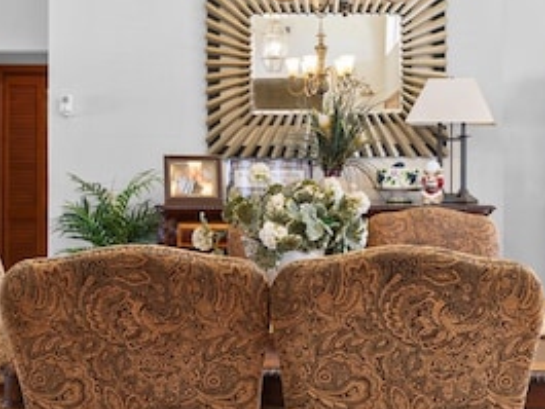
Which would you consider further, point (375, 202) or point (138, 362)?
point (375, 202)

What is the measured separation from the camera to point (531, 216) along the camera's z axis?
184 inches

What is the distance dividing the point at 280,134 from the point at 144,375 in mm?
3428

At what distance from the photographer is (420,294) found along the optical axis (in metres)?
1.36

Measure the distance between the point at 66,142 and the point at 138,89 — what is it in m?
0.51

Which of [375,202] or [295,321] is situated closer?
[295,321]

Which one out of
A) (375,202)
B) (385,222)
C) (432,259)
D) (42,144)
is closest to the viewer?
(432,259)

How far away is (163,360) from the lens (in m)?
1.45

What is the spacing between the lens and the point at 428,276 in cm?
135

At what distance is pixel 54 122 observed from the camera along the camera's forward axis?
4.89m

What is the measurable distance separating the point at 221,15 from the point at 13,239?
9.31ft

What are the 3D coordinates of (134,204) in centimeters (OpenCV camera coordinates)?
(-78, 0, 486)

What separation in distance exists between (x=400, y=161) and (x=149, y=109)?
1.46 meters

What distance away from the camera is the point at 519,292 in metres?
1.36

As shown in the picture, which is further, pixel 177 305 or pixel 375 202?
pixel 375 202

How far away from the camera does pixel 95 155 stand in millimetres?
4886

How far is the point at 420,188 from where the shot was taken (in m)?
4.57

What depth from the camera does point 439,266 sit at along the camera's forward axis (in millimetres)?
1349

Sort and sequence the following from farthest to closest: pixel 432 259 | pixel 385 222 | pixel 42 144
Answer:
pixel 42 144 → pixel 385 222 → pixel 432 259

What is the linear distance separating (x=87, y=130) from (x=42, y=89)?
2.03 m

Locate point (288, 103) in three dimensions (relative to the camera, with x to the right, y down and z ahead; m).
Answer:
(0.10, -0.57, 4.81)

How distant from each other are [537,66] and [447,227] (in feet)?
5.86

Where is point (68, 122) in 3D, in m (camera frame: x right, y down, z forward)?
(-1.15, -0.47, 4.89)
